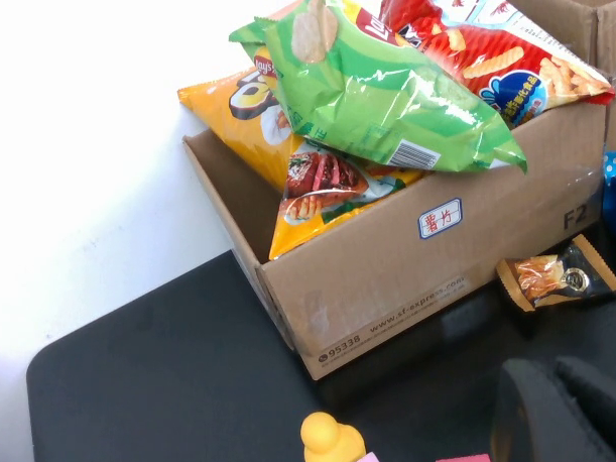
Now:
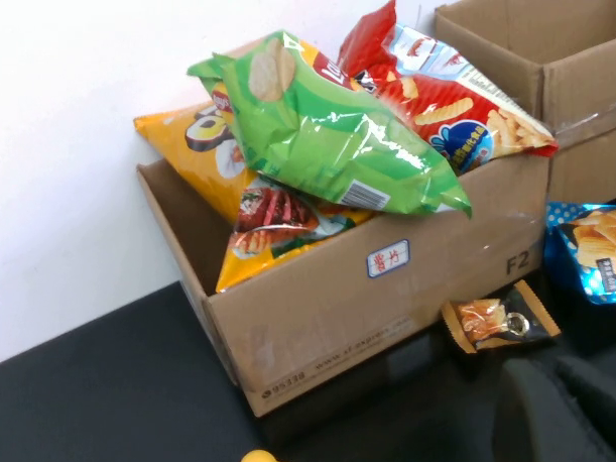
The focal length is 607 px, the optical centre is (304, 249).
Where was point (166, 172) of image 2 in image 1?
[212, 143]
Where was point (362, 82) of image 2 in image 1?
[406, 37]
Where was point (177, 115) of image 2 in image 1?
[220, 84]
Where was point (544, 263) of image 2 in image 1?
[603, 216]
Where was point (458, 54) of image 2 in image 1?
[505, 2]
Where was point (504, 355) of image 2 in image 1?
[563, 312]
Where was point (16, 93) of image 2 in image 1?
[64, 72]
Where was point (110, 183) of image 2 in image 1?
[159, 157]
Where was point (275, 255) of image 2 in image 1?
[326, 220]
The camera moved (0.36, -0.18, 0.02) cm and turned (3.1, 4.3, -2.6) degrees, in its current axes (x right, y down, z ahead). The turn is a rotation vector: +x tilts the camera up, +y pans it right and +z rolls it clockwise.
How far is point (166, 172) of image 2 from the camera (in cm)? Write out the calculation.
Match in image 1: (212, 143)
Lens distortion: small
Corrected for the turn = (212, 143) rotated by (-3.1, -4.3, 2.6) degrees = (170, 170)
Shift in x = 170 - 166 = 4 px, too small to triangulate
Depth: about 56.9 cm
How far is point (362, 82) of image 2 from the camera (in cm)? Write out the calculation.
Match in image 1: (406, 37)
Lens distortion: small
Corrected for the turn = (406, 37) rotated by (-3.1, -4.3, 2.6) degrees = (367, 79)
Shift in x = 367 - 362 = 5 px, too small to triangulate
Depth: about 49.9 cm
